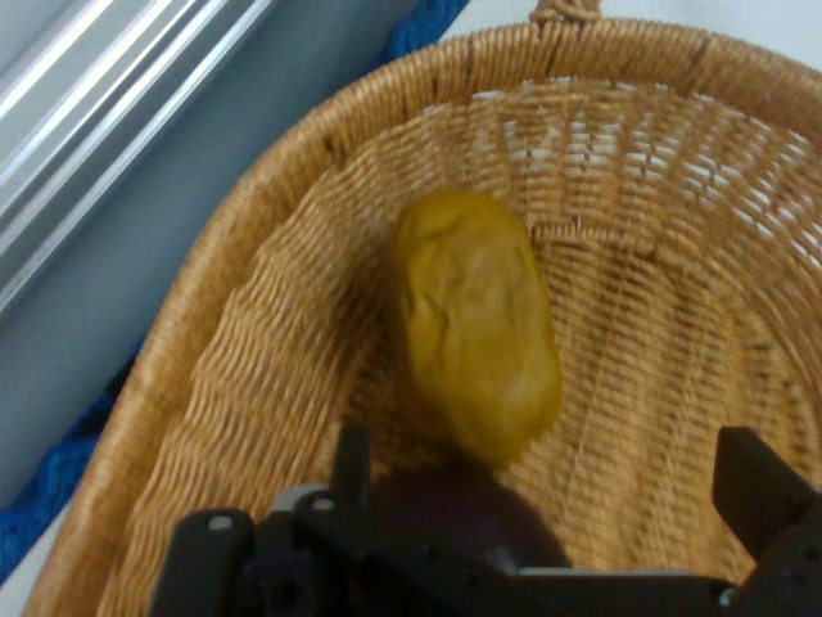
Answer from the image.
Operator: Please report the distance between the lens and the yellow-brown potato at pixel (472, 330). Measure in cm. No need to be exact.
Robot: 24 cm.
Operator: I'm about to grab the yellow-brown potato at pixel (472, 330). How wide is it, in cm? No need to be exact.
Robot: 5 cm.
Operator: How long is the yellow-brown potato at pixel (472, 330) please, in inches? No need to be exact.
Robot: 4 in.
